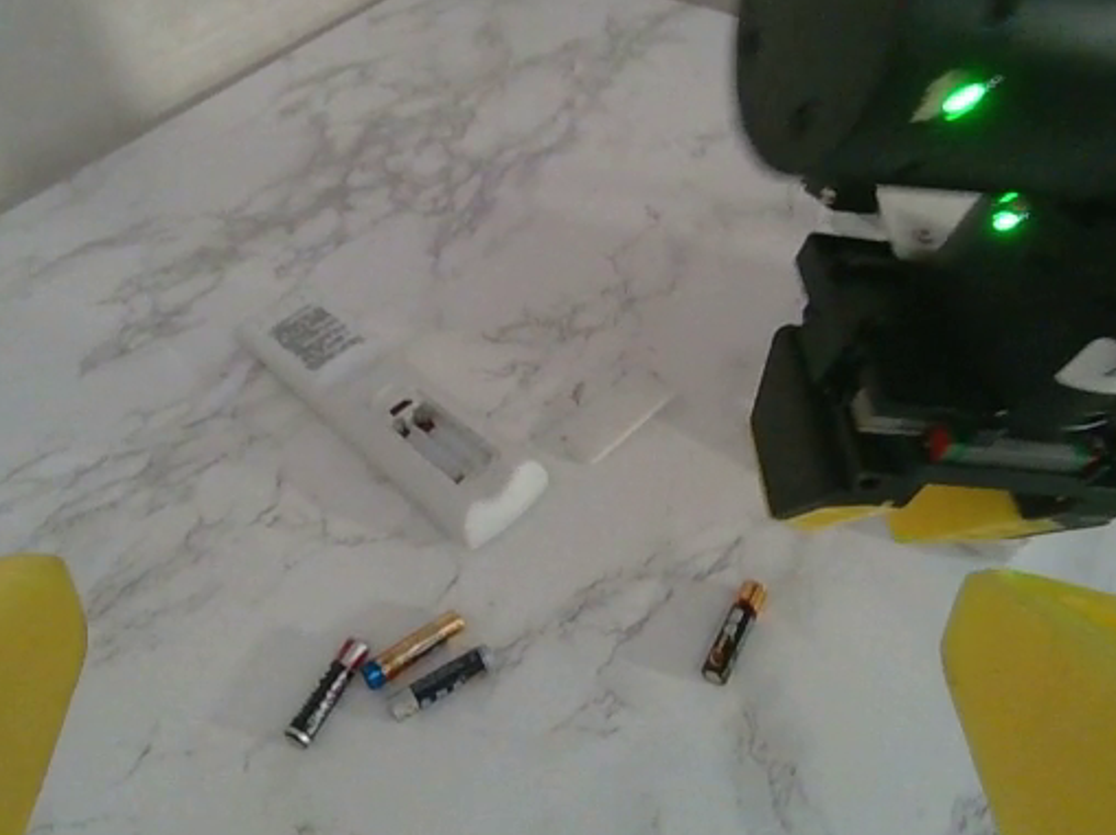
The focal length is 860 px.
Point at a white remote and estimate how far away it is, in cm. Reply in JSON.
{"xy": [468, 478], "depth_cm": 36.6}
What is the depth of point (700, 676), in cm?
32.4
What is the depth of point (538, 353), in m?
0.446
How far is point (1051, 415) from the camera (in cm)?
20.2
